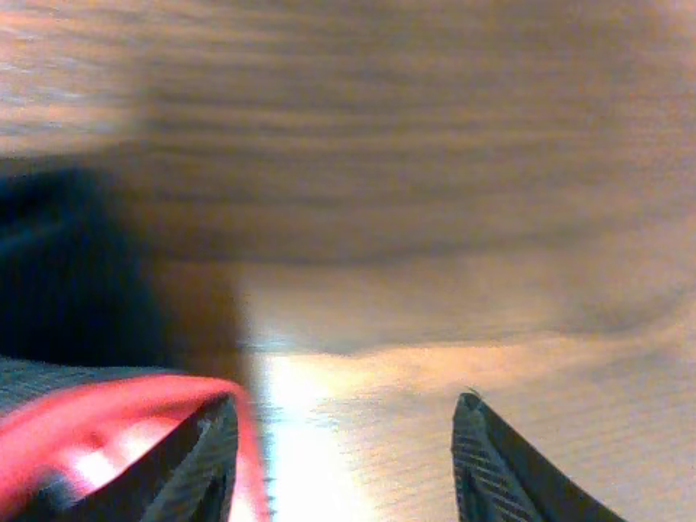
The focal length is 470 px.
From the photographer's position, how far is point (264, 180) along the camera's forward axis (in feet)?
0.41

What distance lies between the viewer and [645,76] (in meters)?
0.15

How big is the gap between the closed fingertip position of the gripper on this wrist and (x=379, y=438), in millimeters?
54

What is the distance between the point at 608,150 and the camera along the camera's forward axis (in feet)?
0.50

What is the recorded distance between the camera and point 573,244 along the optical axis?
15.3cm

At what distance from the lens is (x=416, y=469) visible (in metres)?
0.15

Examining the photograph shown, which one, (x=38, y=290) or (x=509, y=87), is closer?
(x=38, y=290)

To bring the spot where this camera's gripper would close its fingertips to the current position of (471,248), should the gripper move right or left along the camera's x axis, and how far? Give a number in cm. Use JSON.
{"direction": "right", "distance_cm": 3.8}

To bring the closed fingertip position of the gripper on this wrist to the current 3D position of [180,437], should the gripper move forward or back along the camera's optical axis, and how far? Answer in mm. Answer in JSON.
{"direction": "back", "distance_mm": 22}

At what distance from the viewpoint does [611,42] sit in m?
0.15

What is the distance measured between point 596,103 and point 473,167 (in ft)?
0.16

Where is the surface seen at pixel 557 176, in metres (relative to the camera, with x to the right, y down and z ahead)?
(0.066, -0.027, 0.148)

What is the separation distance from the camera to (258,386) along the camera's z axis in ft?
0.43

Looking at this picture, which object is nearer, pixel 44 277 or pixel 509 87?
pixel 44 277

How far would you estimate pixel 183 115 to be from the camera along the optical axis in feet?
0.38

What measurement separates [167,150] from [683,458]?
8.43 inches

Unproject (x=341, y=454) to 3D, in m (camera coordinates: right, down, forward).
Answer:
(-0.002, 0.058, 0.141)

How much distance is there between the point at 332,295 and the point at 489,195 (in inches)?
2.21

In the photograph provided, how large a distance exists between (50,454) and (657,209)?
0.641 feet

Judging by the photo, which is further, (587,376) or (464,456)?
(587,376)

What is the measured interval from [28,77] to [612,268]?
0.581 feet

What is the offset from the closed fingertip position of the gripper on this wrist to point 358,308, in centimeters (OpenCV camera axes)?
(0.4, -2.1, 4.1)

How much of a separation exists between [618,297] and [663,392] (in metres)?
0.04

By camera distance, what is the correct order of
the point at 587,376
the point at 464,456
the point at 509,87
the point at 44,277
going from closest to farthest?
the point at 464,456, the point at 44,277, the point at 509,87, the point at 587,376

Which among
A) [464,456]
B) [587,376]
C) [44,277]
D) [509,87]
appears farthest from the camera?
[587,376]

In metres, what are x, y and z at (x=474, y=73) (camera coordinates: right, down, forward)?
(0.037, -0.054, 0.135)

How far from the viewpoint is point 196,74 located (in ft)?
0.38
